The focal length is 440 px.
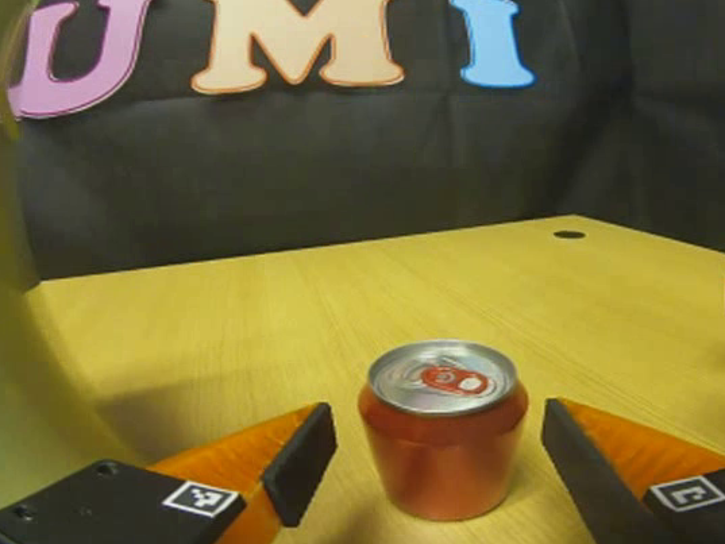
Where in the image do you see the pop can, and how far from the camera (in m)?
(444,428), 0.132 m

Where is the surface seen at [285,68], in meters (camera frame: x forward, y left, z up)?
(0.648, 0.147, 0.392)

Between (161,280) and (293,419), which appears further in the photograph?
(161,280)

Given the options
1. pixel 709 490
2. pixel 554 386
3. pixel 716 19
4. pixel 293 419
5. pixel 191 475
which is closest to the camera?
pixel 709 490

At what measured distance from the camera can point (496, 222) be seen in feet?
2.811

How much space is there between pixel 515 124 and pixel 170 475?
874 millimetres

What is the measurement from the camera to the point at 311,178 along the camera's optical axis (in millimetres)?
726

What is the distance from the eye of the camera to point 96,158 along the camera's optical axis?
1.959ft

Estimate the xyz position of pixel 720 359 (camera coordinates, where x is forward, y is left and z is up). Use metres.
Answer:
(0.253, -0.291, -0.091)

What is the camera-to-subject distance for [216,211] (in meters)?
0.697

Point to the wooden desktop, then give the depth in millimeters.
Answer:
[627,324], 350 millimeters

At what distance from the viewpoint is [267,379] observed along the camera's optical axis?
1.062 feet

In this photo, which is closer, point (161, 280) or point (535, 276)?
point (535, 276)

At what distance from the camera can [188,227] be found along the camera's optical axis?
69.2cm

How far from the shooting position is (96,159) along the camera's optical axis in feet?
1.961

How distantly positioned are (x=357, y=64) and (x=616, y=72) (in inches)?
22.34

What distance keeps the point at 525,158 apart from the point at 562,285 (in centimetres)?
45.9

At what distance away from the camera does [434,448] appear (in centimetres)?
13.5

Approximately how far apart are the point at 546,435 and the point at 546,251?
0.547m
